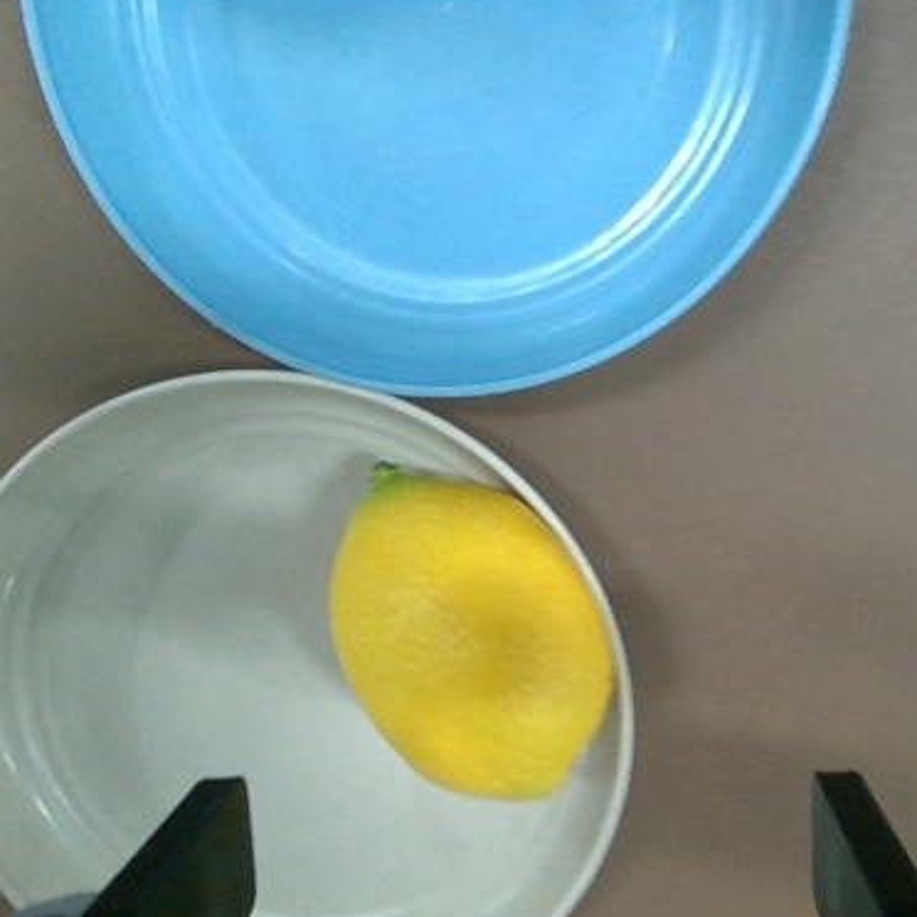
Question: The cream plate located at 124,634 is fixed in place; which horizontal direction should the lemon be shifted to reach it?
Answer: left

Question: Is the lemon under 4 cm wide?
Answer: no

